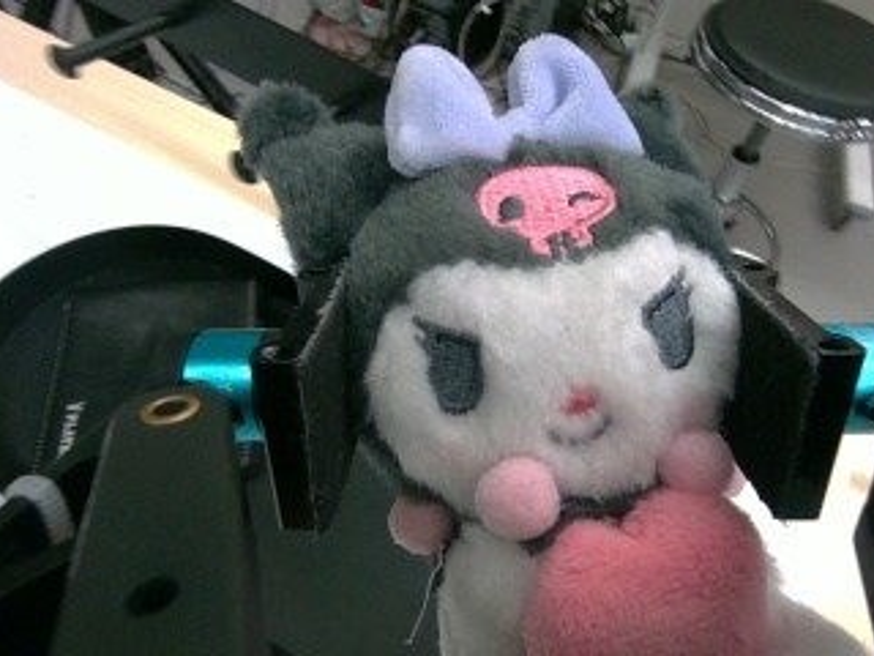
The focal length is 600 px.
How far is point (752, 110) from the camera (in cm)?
80.8
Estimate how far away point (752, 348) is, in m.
0.087
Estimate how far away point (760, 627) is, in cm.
7.3
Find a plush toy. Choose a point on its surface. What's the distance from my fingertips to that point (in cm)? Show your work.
Where the fingertips would meet: at (529, 362), depth ≈ 11.2 cm
Plush toy: at (517, 225), depth ≈ 8.9 cm
Ahead = object depth − fingertip depth = 8.9 − 11.2 = -2.3 cm
Right of the fingertips ≈ -0.4 cm
Down from the fingertips ≈ -2.2 cm
Total distance = √(ahead² + right² + down²) = √((-2.3)² + (-0.4)² + (-2.2)²) = 3.2 cm
